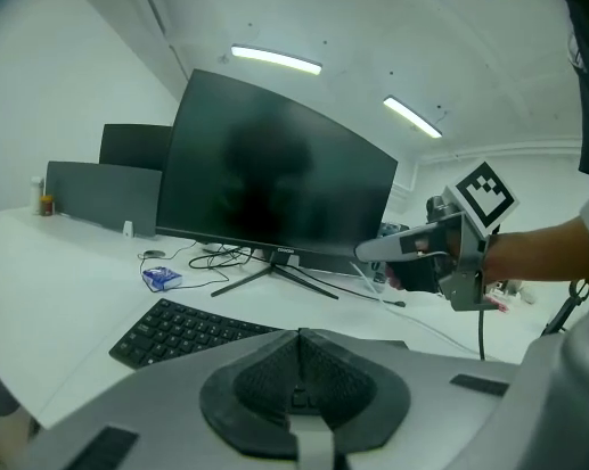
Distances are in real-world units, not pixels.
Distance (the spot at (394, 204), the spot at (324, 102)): 274cm
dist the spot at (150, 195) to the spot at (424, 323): 96cm
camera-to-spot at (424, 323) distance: 38cm
